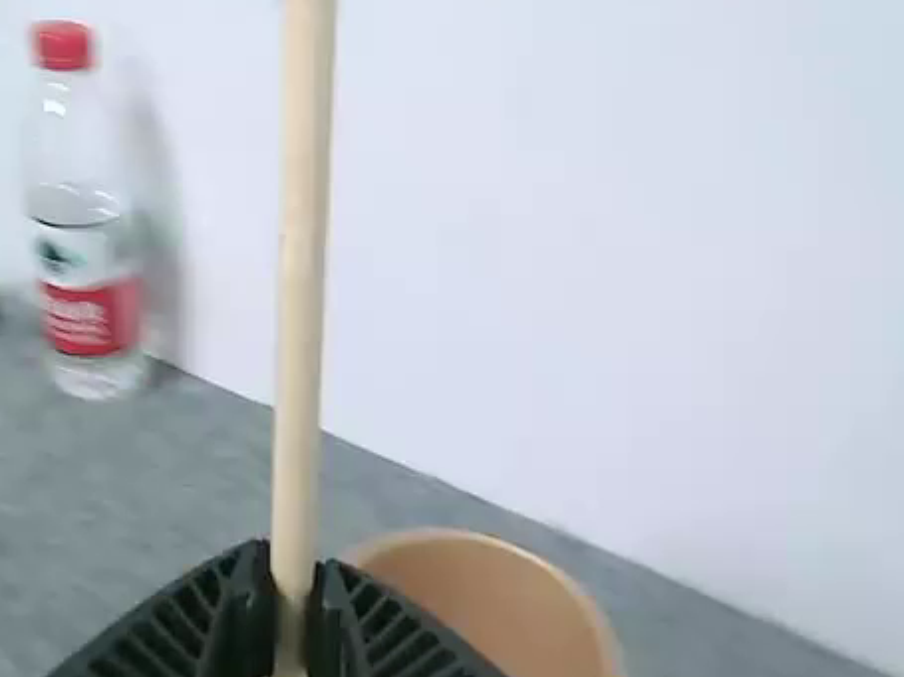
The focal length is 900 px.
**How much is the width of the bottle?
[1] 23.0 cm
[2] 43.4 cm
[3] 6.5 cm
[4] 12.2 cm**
[3] 6.5 cm

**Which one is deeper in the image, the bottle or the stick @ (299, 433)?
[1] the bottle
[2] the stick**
[1] the bottle

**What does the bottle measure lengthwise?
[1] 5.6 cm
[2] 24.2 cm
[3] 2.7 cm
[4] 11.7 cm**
[2] 24.2 cm

